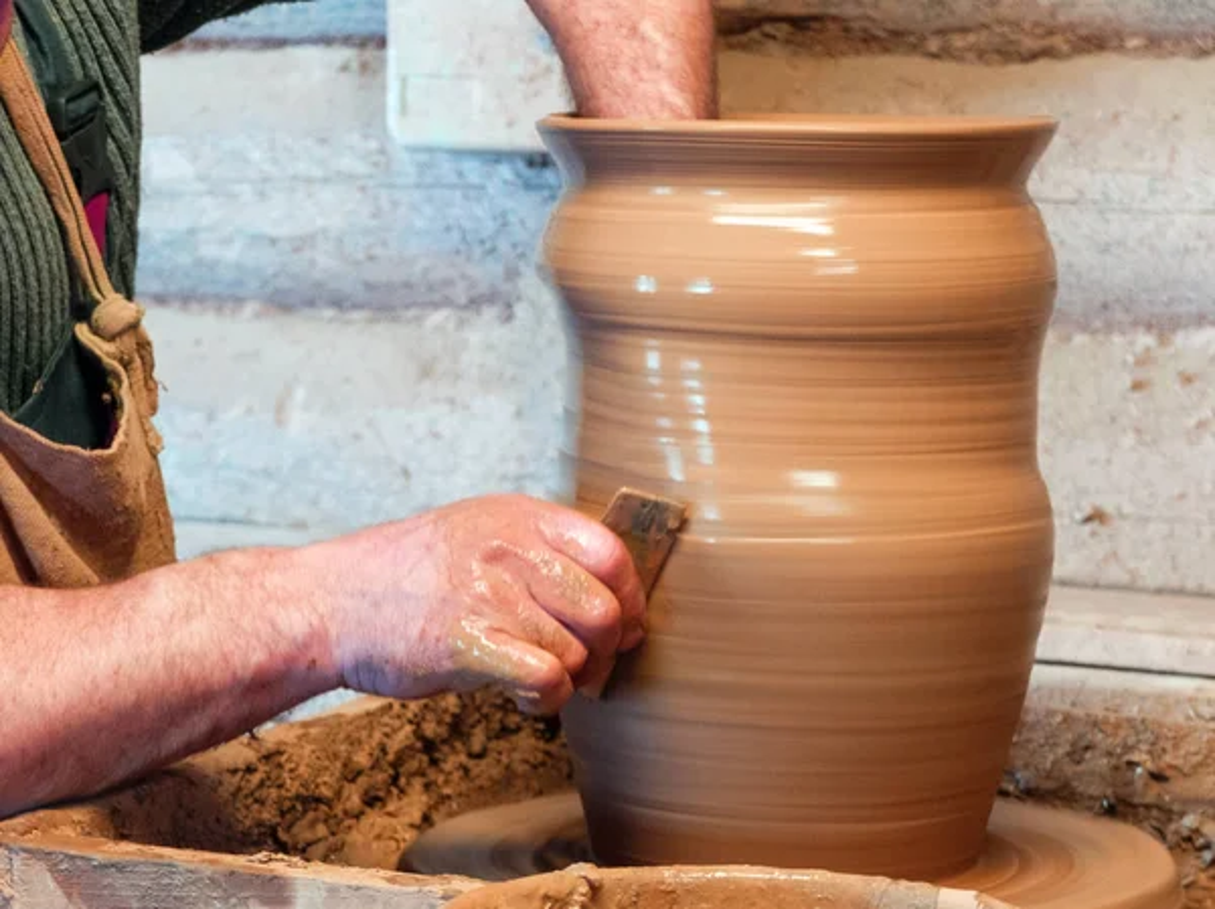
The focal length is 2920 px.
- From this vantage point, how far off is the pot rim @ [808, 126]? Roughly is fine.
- The z-distance from the camera to the pot rim @ [808, 126] is 123 centimetres.
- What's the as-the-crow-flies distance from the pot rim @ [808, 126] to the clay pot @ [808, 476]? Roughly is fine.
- Going straight from the pot rim @ [808, 126] to the clay pot @ [808, 476] covers 15 centimetres.
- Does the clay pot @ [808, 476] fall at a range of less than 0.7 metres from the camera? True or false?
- false
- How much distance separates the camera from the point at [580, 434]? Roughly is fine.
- The point at [580, 434] sits 131 centimetres from the camera.
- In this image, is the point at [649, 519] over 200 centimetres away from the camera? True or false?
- false
